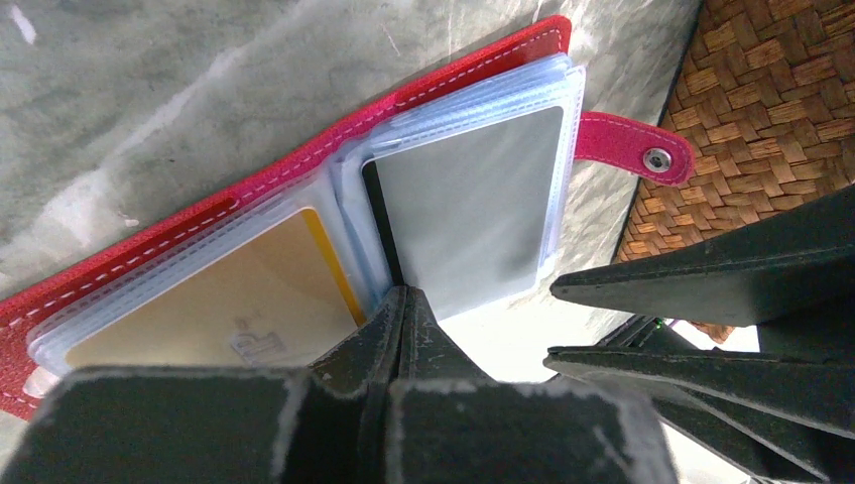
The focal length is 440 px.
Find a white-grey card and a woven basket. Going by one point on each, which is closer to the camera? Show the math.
White-grey card: at (464, 184), depth ≈ 12.0 cm
Woven basket: at (761, 105), depth ≈ 16.6 cm
Compare the depths: 12.0 < 16.6
Answer: white-grey card
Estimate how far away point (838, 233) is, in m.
0.109
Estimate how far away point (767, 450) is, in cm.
13.9
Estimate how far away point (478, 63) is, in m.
0.111
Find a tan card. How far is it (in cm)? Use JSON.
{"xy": [262, 312], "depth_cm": 10.3}
